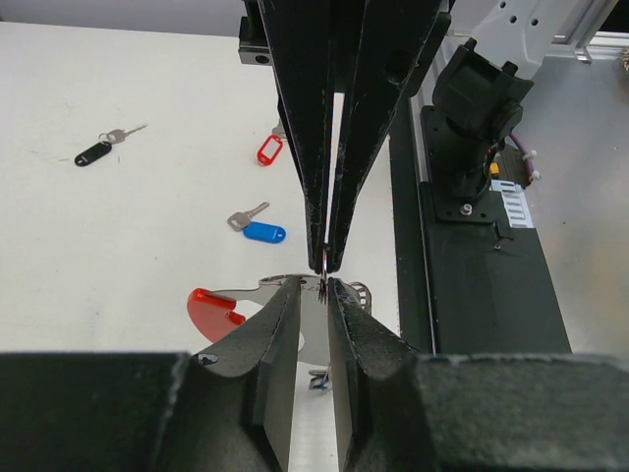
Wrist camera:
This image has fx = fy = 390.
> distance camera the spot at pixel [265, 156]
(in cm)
Approx. 48.6 cm.
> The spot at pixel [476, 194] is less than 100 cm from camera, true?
Yes.
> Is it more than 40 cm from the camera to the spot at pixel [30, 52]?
Yes.
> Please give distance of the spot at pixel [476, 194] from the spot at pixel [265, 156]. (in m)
Approx. 0.260 m.
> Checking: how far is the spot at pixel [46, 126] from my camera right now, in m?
Approx. 0.510 m.
